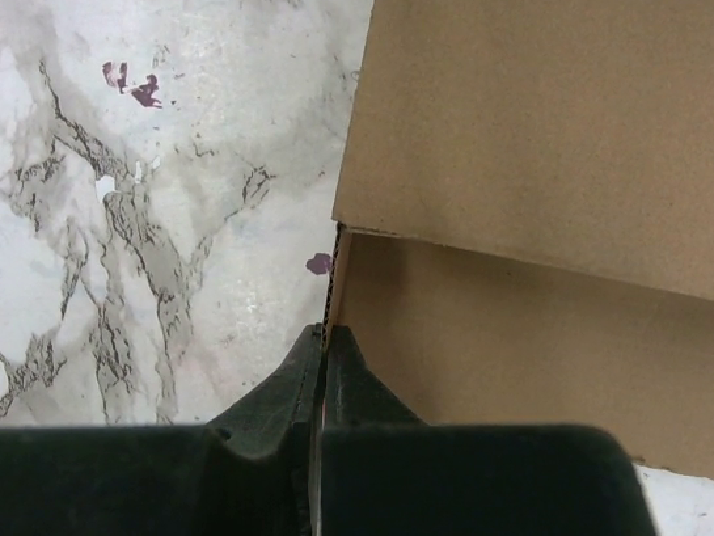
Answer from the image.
The estimated depth of the spot at pixel (205, 98) from the camera is 6.4 inches.
Straight-line distance, the spot at pixel (536, 464) to the spot at pixel (560, 72): 3.7 inches.
In this photo, of the spot at pixel (554, 77) and the spot at pixel (401, 313), the one closer to the camera is the spot at pixel (554, 77).
